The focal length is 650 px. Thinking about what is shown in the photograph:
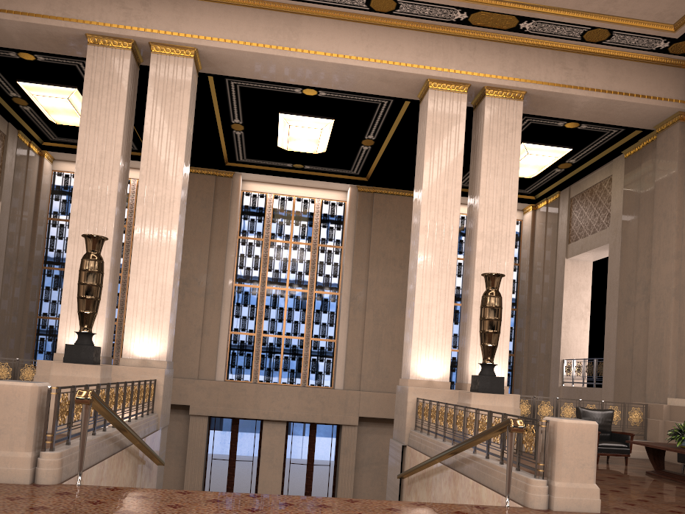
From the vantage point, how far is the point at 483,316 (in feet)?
32.3

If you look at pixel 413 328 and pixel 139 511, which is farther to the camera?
pixel 413 328

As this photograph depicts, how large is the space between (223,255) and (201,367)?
304 cm

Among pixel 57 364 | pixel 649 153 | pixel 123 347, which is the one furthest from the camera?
pixel 649 153

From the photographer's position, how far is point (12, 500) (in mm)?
4458

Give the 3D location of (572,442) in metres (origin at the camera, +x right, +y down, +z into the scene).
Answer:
(2.07, 1.65, 5.65)

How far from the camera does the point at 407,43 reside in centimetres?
1172

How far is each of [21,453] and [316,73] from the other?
8619mm

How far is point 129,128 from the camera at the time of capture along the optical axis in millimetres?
11443

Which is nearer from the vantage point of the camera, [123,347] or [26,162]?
[123,347]

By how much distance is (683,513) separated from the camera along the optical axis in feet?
19.1

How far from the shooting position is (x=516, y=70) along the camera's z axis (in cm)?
1189

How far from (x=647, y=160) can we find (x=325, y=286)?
346 inches

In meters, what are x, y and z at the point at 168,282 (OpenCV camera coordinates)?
(-2.86, 0.42, 10.70)

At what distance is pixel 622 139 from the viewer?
14149mm

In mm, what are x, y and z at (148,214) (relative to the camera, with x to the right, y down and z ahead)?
(-3195, -683, 10855)

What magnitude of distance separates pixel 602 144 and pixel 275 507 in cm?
1230

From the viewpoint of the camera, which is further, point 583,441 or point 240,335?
point 240,335

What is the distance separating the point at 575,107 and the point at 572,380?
7096 mm

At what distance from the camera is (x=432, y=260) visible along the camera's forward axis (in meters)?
11.3

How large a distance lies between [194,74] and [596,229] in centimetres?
963

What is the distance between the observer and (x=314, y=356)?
18.1m

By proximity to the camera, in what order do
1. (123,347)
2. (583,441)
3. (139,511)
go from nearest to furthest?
(139,511) < (583,441) < (123,347)
